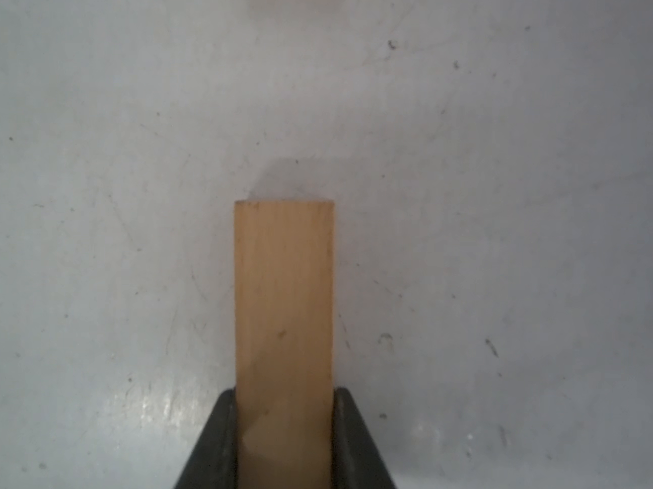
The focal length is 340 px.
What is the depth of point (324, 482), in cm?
8.2
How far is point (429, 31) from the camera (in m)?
0.087
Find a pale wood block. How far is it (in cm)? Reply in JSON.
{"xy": [293, 315], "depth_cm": 8.1}
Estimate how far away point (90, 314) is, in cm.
10.1
